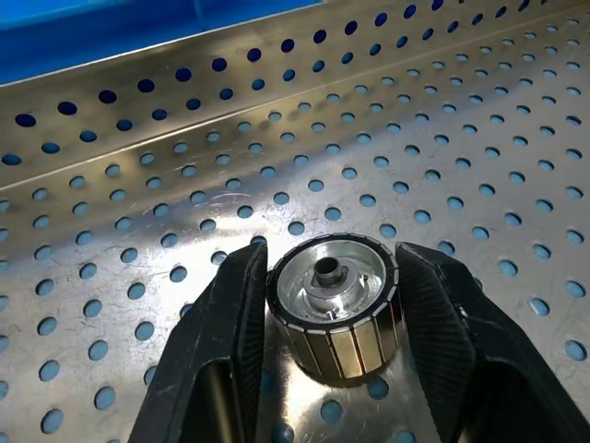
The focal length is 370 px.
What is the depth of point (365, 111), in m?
0.164
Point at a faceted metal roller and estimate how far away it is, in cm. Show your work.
Position in the image: (333, 288)
Edge pixels: (329, 236), (339, 379)
Apparent size = sqrt((339 - 329)**2 + (379 - 236)**2) = 143 px
Physical size ~ 3.8 cm
Distance from the camera = focal length * physical size / apparent size = 370 * 3.8 / 143 = 9.8 cm
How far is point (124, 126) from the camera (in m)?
0.148
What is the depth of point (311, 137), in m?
0.157
